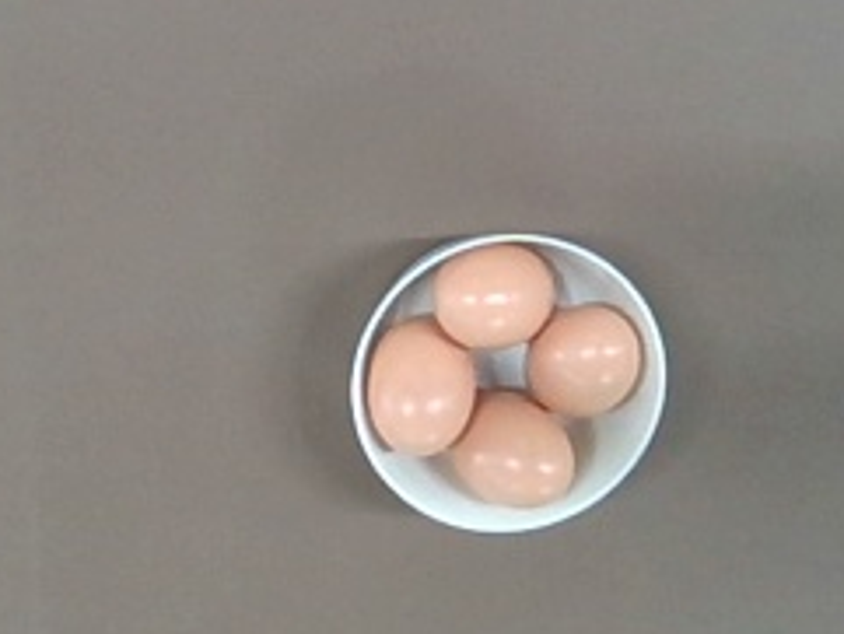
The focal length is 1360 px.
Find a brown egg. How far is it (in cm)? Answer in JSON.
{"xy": [516, 457], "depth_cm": 50.6}
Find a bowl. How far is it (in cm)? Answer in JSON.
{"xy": [611, 446], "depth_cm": 52.1}
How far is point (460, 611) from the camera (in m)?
0.57
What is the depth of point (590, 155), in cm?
53.2
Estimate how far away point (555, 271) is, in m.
0.53
